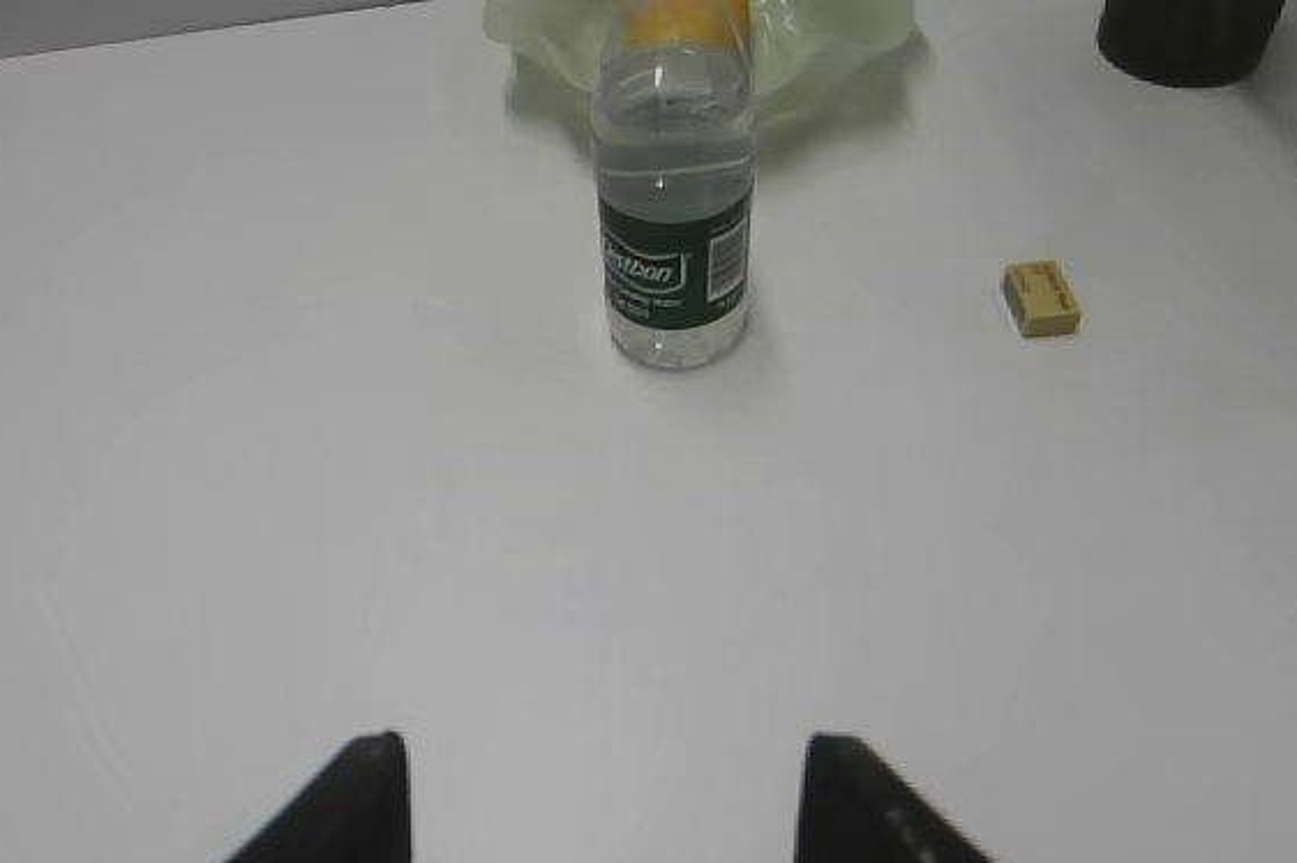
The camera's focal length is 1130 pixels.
Input: If a tape measure were stretched from the bottle located at (x=675, y=91) to the eraser located at (x=1039, y=294), which way would it unroll in the image, right or left?
Output: Right
Input: If the eraser located at (x=1039, y=294) and the bottle located at (x=675, y=91) were swept leftward together in the camera's view, which of the bottle located at (x=675, y=91) or the eraser located at (x=1039, y=294) would be at the back, liable to be bumped from behind?
Output: The eraser
Input: Suppose the wrist-camera picture is spun 180 degrees. Of the bottle located at (x=675, y=91) or the eraser located at (x=1039, y=294), which ends up closer to the image's bottom?
Output: The bottle
Input: If objects in the photo were listed from top to bottom, which of the bottle located at (x=675, y=91) or the eraser located at (x=1039, y=294) would come later?
Output: The eraser
